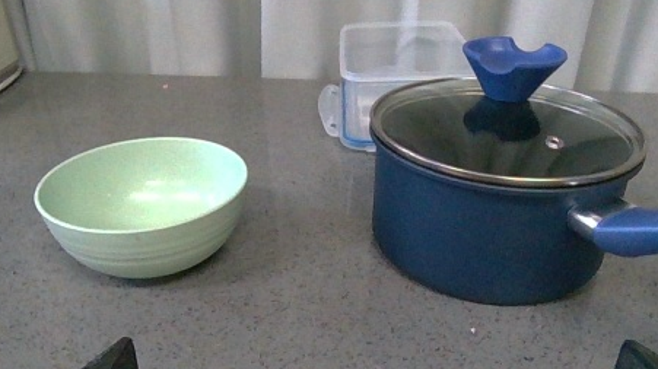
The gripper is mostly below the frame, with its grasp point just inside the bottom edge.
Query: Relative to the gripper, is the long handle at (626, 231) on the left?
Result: No.
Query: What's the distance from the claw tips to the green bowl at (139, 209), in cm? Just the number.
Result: 36.0
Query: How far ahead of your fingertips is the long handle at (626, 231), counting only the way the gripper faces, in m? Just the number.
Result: 0.168
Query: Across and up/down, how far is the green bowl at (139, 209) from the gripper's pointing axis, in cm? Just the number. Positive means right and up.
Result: (-14.1, -13.6)
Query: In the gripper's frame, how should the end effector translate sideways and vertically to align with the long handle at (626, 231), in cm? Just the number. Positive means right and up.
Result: (14.3, -7.5)
